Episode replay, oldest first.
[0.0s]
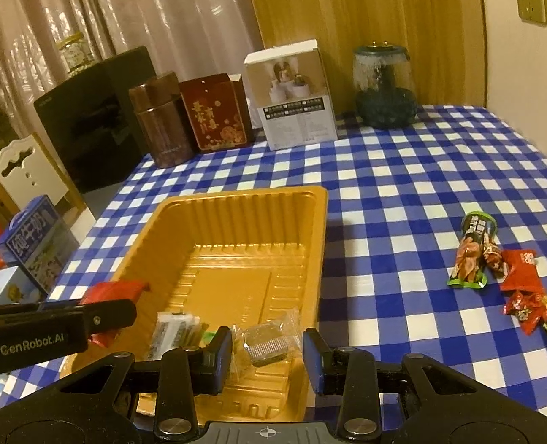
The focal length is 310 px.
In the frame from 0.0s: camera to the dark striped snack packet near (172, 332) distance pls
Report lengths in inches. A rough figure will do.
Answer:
11 inches
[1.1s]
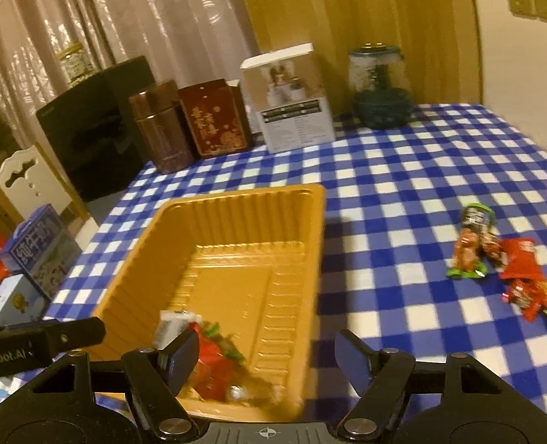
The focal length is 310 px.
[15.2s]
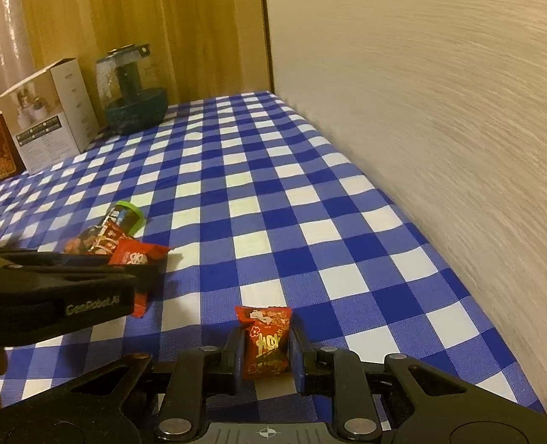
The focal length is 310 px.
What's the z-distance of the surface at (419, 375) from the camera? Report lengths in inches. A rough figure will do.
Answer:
3 inches
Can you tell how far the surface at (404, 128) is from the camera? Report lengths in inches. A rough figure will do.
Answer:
10 inches
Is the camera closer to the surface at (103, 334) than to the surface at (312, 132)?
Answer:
yes
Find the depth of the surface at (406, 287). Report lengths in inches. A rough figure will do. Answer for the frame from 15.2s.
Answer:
8 inches
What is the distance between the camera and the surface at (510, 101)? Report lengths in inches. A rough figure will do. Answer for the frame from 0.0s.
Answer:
20 inches
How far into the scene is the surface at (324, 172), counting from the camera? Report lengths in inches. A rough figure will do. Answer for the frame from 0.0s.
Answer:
20 inches
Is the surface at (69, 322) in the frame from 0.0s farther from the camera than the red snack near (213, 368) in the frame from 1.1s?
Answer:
no
